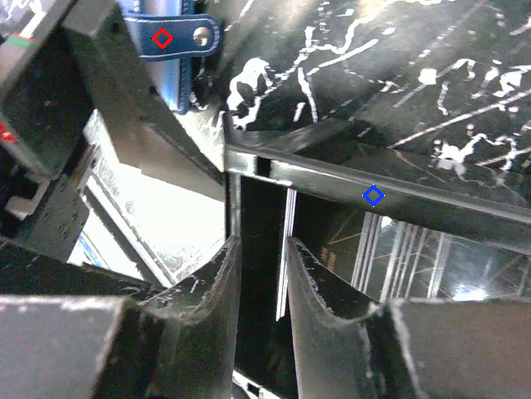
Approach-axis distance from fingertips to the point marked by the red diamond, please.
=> Close to 9 cm.
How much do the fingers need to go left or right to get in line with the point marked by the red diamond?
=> Around 5 cm left.
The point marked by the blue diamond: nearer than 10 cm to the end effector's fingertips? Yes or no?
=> Yes.
